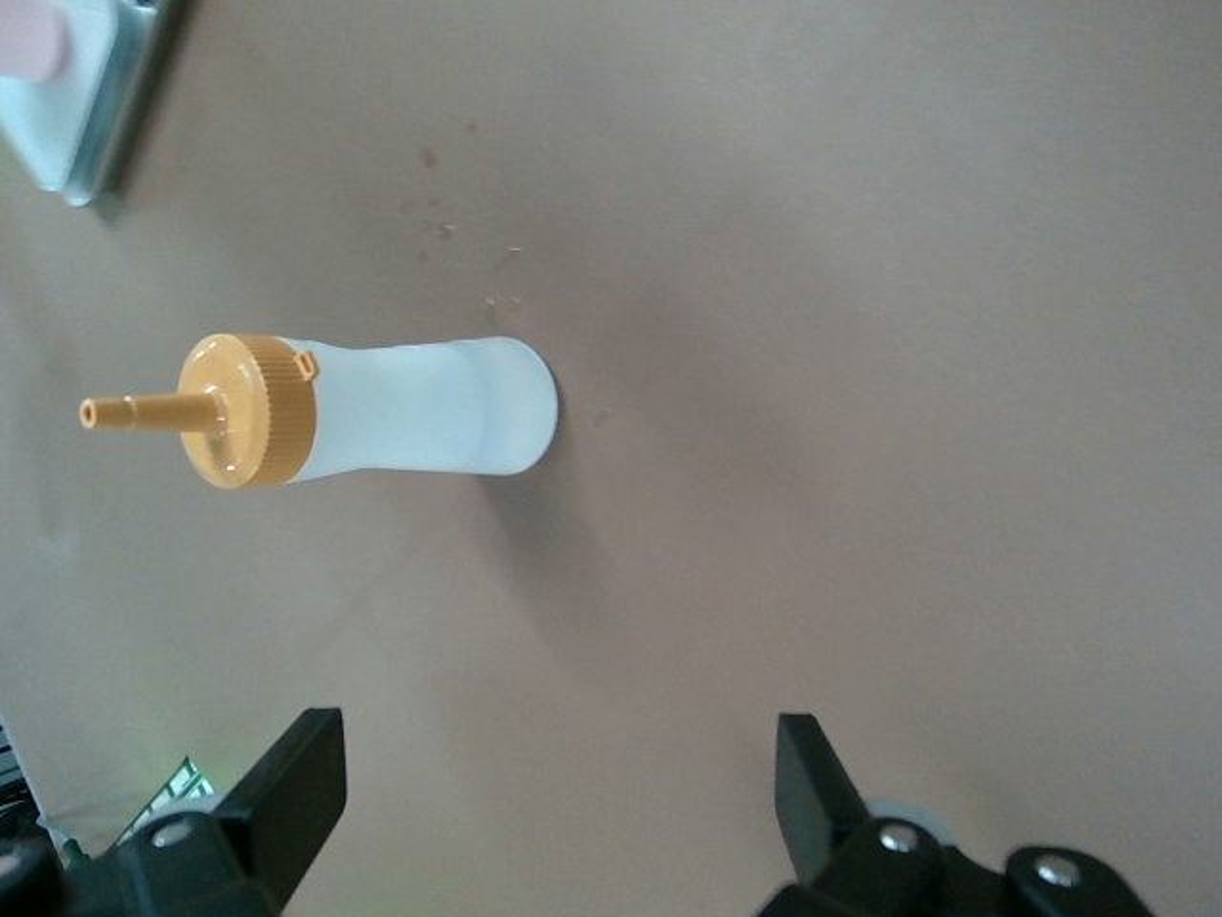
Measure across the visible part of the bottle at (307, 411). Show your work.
Actual size ≈ 19.5 cm
Edges: (81, 411), (556, 411)
Apparent size = 556 - 81 = 475 px
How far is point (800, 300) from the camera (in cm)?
30.9
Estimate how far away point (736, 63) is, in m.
0.314
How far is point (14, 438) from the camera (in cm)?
65.7
